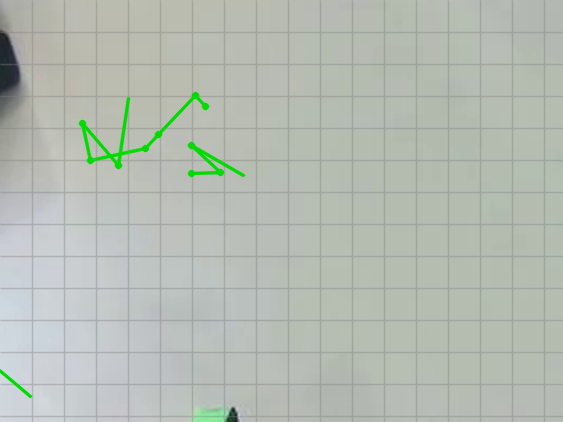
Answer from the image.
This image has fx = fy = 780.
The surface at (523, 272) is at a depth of 33 centimetres.
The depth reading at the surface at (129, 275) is 48 centimetres.
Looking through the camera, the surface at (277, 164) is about 40 centimetres away.
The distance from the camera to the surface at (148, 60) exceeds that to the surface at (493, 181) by 10 centimetres.
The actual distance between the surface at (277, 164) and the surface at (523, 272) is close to 14 centimetres.
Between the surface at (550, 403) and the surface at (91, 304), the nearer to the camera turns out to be the surface at (550, 403).
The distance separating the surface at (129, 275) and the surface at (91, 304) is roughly 5 centimetres.
